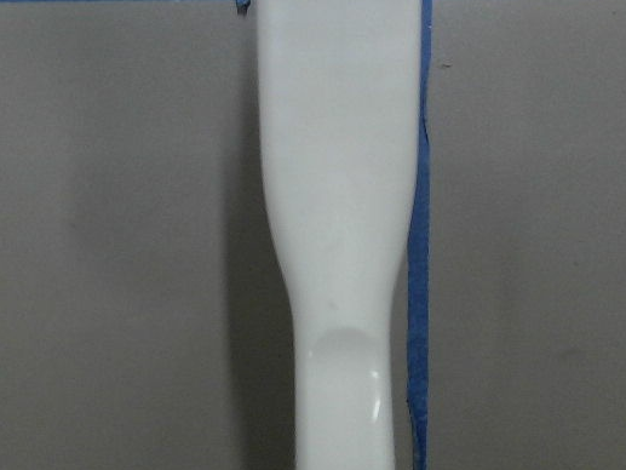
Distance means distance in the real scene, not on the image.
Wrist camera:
**Give me the direct distance from the spot at pixel column 472, row 152 to the spot at pixel column 162, row 41. Roughly is fine.**
0.16 meters

**i need the depth for the spot at pixel column 162, row 41
Roughly is fine.**
0.26 meters

**Which is the more faraway one, the spot at pixel column 328, row 431 or the spot at pixel column 597, row 353?**
the spot at pixel column 597, row 353

